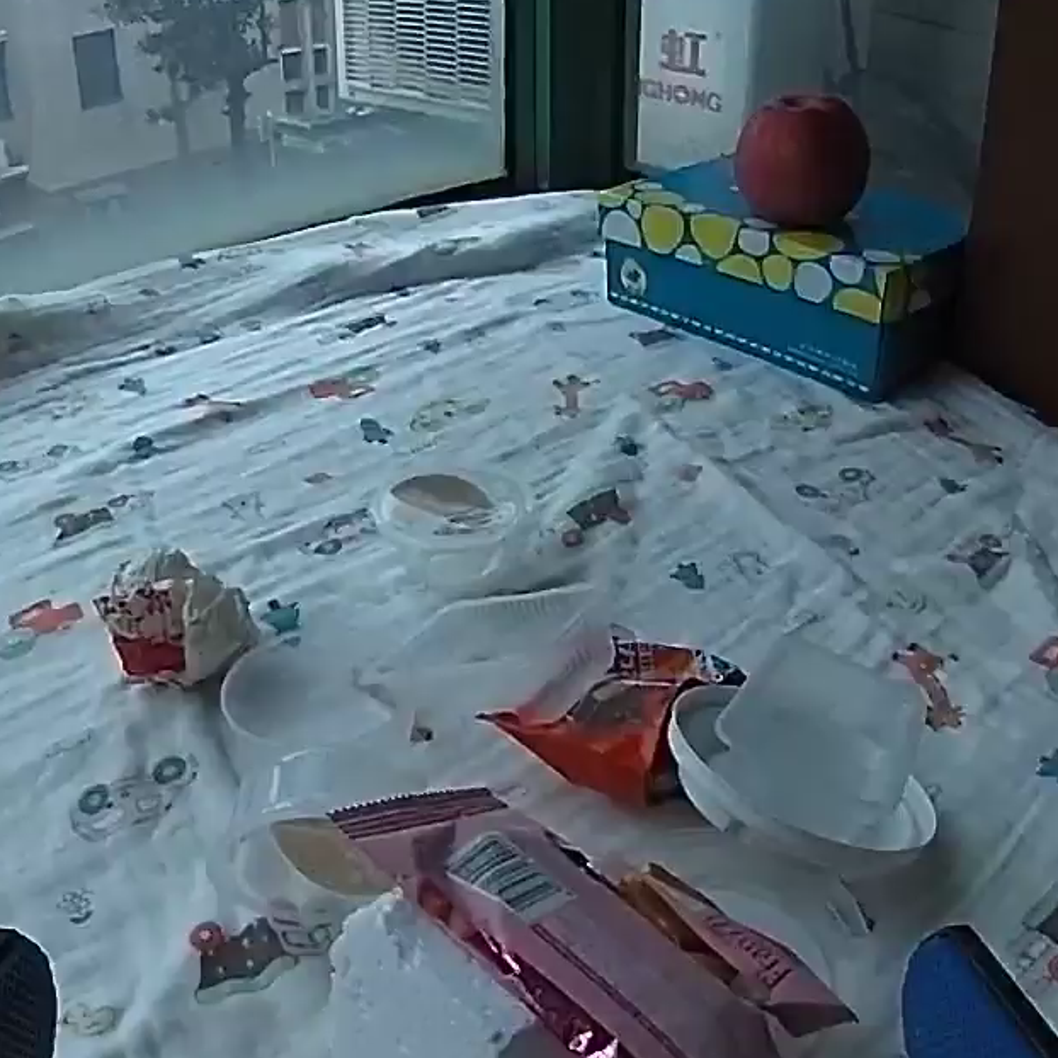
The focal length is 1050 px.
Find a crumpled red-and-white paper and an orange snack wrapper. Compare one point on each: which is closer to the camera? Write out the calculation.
Crumpled red-and-white paper: pixel (176, 618), depth ~ 38.6 cm
Orange snack wrapper: pixel (609, 720), depth ~ 34.5 cm
Depths: 34.5 < 38.6
Closer to the camera: orange snack wrapper
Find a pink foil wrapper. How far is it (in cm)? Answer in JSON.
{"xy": [609, 984], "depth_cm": 23.8}
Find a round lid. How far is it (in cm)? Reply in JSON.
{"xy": [295, 703], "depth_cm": 40.2}
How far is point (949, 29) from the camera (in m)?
1.04
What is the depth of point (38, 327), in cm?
64.7
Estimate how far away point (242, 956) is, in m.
0.31
